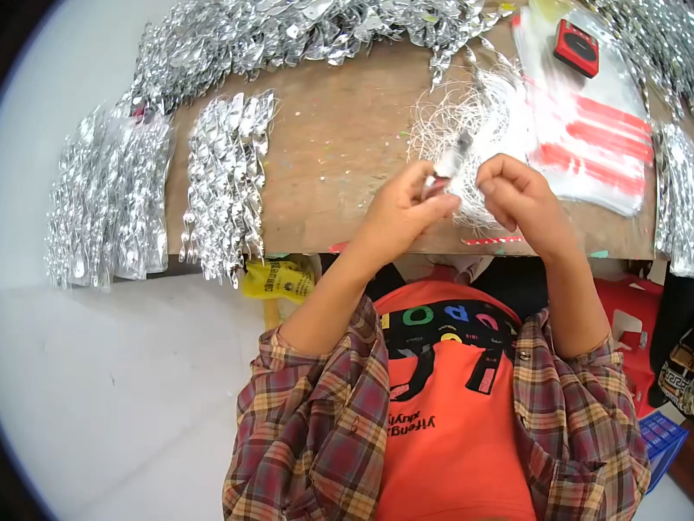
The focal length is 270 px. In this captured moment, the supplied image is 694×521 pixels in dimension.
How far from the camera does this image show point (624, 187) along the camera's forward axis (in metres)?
0.236

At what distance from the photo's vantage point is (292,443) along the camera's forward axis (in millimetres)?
181

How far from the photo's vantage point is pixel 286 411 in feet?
0.694

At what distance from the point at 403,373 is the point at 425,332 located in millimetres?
82

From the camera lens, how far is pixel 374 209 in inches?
9.81

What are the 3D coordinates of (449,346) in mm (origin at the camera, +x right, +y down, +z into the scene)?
(110, 95, 267)

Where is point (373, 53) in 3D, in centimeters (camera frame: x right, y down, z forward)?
(3.3, -35.8, 35.7)

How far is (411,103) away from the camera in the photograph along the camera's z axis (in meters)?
0.344

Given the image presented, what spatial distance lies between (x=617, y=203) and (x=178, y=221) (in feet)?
2.625

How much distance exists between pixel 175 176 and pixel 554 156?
69.0 centimetres

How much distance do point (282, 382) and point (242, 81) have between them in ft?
1.745

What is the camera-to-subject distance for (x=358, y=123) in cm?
36.6

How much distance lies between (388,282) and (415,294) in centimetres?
17.4

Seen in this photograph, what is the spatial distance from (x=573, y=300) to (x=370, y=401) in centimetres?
23.0

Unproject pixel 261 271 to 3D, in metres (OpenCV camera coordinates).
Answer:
(-0.322, 0.039, 0.962)

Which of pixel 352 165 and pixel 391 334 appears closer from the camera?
pixel 391 334

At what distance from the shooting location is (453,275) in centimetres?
98.9

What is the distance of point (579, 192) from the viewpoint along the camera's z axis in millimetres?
270

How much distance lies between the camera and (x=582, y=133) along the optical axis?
25.8 centimetres
